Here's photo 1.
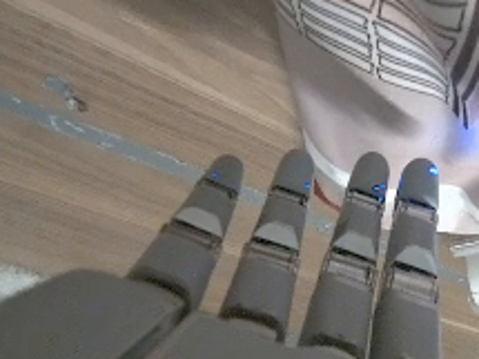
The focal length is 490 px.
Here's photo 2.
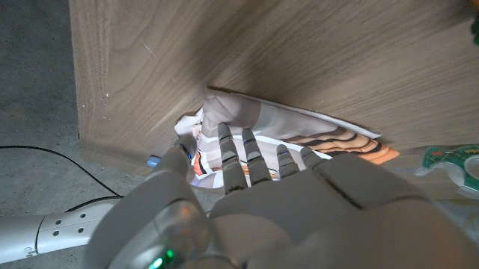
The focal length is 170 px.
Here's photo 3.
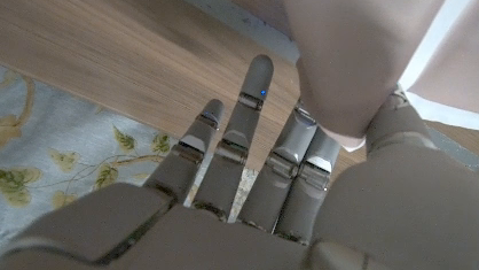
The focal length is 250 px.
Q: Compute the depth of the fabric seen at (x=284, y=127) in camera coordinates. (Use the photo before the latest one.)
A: I'd say 200 millimetres.
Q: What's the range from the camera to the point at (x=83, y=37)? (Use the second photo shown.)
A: Depth: 153 millimetres.
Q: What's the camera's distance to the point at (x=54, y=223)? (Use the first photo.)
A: 437 millimetres.
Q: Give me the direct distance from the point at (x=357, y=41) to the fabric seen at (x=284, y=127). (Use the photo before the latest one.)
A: About 100 millimetres.
